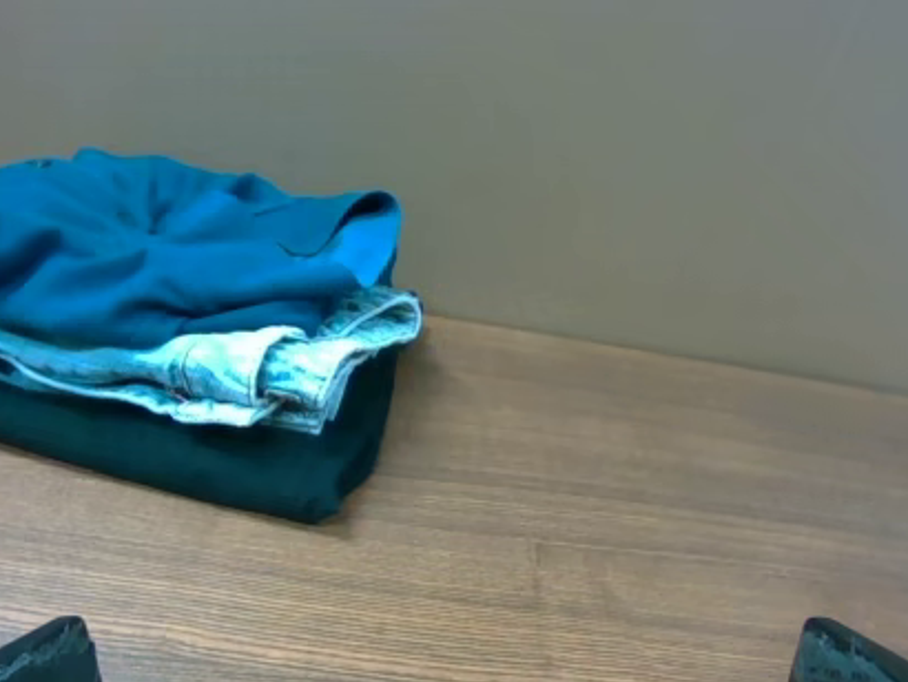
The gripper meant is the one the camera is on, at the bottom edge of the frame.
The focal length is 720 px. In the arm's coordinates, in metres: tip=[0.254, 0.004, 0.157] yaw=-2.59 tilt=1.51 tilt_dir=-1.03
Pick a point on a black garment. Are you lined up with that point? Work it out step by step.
Black garment: pixel (260, 468)
Spot straight below the gripper: below the picture
Gap right in the picture ~ -0.072 m
Gap up in the picture ~ 0.237 m
Picture right, in the arm's axes = (cos(yaw), sin(yaw)) = (cos(-2.59), sin(-2.59)) = (-0.852, -0.524)
Picture up, in the arm's axes = (-sin(yaw), cos(yaw)) = (0.524, -0.852)
Move = gap right * picture right + gap up * picture up = -0.072 * (-0.852, -0.524) + 0.237 * (0.524, -0.852) = (0.186, -0.164) m
Goal = tip + move = (0.254, 0.004) + (0.186, -0.164) = (0.440, -0.160) m
Length of the move = sqrt(0.186**2 + (-0.164)**2) = 0.248 m
Lined up (within 0.02 m)? 0.248 >= 0.02, so no
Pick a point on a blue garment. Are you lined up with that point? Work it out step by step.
Blue garment: pixel (102, 251)
Spot straight below the gripper: below the picture
Gap right in the picture ~ -0.175 m
Gap up in the picture ~ 0.300 m
Picture right, in the arm's axes = (cos(yaw), sin(yaw)) = (cos(-2.59), sin(-2.59)) = (-0.852, -0.524)
Picture up, in the arm's axes = (-sin(yaw), cos(yaw)) = (0.524, -0.852)
Move = gap right * picture right + gap up * picture up = -0.175 * (-0.852, -0.524) + 0.300 * (0.524, -0.852) = (0.306, -0.164) m
Goal = tip + move = (0.254, 0.004) + (0.306, -0.164) = (0.560, -0.160) m
Length of the move = sqrt(0.306**2 + (-0.164)**2) = 0.347 m
Lined up (within 0.02 m)? 0.347 >= 0.02, so no
